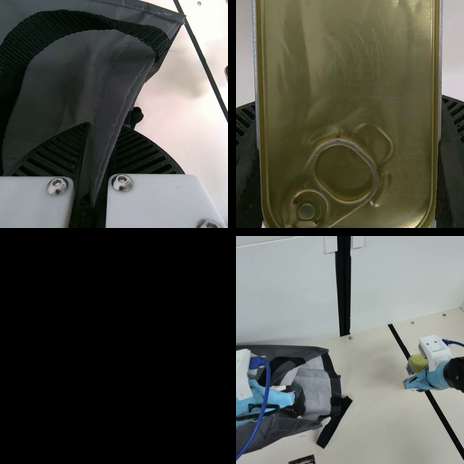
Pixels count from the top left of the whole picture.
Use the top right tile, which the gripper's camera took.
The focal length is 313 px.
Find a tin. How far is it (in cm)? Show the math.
Pixel: (349, 43)
Edge pixels: (256, 93), (440, 90)
Size in pixels = √((440 - 256)² + (93 - 90)²) = 184 px
True size ≈ 5.3 cm
Depth = focal length × true size / size in pixels = 313 × 5.3 / 184 = 9.0 cm
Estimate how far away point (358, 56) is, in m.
0.088
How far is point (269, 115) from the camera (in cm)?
8.7
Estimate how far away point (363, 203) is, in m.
0.090
